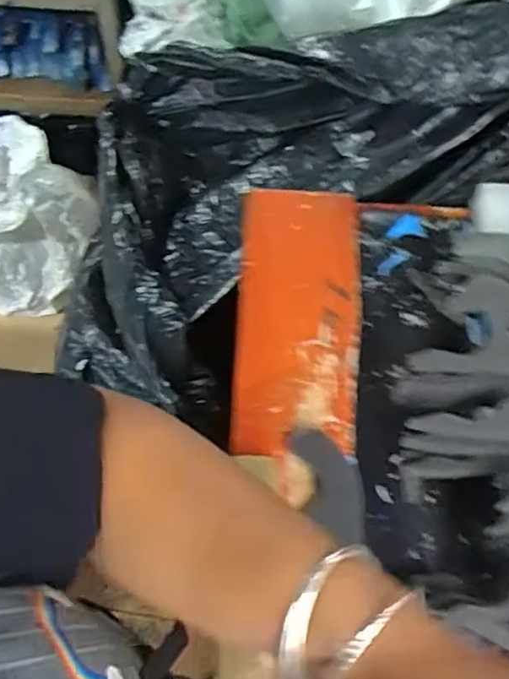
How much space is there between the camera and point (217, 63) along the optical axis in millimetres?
836

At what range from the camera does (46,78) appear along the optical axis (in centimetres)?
152.4

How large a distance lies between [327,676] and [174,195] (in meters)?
0.794

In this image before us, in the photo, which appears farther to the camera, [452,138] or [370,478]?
[452,138]

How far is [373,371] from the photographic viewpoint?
60.3 cm

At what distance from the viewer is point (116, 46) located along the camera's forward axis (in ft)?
4.374

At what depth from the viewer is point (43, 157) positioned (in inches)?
49.28

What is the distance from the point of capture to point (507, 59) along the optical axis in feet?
2.079

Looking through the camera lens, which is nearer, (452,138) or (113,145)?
(452,138)

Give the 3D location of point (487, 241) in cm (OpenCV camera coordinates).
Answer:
(20.9, -8.9, 58.5)

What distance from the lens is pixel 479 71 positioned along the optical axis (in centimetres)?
64.3

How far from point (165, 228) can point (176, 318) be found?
182 mm

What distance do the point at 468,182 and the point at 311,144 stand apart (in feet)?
0.711

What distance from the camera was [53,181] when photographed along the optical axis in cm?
126.9

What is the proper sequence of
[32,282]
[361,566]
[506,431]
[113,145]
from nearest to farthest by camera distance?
[361,566] → [506,431] → [113,145] → [32,282]

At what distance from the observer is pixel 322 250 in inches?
25.90

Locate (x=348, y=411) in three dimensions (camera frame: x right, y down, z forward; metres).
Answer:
(0.083, 0.063, 0.580)

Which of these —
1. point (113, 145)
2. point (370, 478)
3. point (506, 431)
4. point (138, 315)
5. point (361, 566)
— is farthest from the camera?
point (113, 145)

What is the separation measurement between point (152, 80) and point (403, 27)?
0.408 metres

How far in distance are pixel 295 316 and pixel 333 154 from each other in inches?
11.09

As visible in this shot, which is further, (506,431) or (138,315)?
(138,315)

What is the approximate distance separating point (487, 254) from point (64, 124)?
4.448ft

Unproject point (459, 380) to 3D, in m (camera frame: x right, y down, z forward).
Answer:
(0.167, 0.033, 0.534)
